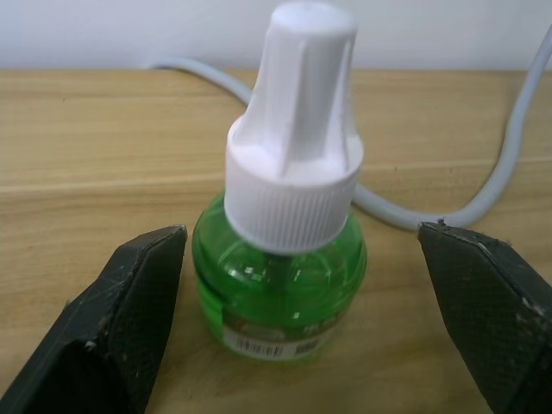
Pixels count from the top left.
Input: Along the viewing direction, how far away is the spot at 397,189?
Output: ~14.0 cm
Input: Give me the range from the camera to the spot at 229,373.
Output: ~8.8 cm
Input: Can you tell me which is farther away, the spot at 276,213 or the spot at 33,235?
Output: the spot at 33,235
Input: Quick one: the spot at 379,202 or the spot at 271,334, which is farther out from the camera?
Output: the spot at 379,202
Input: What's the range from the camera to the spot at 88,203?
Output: ~11.9 cm
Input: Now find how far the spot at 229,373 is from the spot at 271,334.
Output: ~2.0 cm
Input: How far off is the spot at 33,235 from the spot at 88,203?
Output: ~1.9 cm
